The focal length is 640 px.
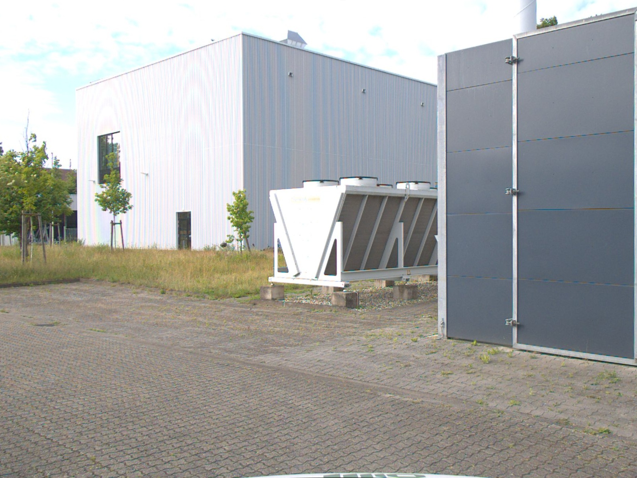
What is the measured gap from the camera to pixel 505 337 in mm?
8196

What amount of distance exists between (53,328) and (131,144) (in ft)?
145

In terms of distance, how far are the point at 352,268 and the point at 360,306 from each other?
143 cm

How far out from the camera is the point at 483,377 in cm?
682

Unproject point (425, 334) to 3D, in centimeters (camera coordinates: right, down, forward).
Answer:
(158, 134, 946)

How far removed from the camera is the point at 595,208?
7.14 metres

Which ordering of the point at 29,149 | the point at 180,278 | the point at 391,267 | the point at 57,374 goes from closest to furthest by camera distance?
the point at 57,374 < the point at 391,267 < the point at 180,278 < the point at 29,149

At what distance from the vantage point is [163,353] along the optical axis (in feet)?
30.7

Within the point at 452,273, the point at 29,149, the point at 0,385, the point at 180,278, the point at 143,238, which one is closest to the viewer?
the point at 0,385

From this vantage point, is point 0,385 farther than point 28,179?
No

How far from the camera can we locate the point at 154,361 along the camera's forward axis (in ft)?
28.0

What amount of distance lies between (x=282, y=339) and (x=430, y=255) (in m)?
7.36

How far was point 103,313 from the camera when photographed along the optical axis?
47.1ft

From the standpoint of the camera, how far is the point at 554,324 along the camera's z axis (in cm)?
760

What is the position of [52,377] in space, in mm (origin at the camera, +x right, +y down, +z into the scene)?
(-3167, 1574, 7791)

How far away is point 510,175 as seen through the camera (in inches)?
319

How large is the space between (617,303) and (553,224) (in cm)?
111

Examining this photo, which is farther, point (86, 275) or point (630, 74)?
point (86, 275)

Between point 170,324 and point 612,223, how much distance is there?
317 inches

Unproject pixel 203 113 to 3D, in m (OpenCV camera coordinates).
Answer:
(-8.37, -8.73, 47.09)

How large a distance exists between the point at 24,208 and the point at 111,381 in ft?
64.7

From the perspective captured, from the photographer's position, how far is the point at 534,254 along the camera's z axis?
25.4 feet

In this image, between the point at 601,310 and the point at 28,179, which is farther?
the point at 28,179
